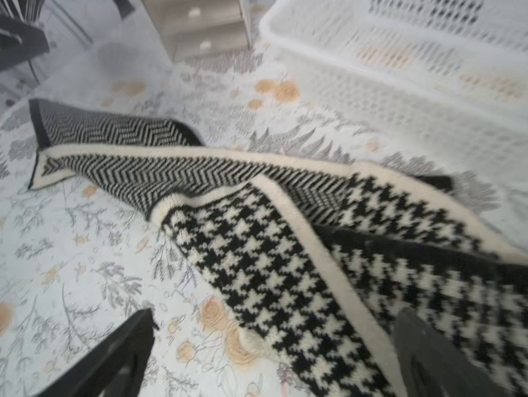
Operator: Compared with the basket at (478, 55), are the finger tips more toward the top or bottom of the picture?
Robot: The finger tips are nearer the bottom of the picture than the basket at (478, 55).
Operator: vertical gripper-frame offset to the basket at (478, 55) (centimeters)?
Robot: A correction of 7.9 centimeters up.
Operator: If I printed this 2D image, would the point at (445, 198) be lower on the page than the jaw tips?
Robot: No.
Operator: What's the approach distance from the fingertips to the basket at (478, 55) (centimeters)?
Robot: 33.4 centimeters forward.
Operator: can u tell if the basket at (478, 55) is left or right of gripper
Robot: I'd say right.
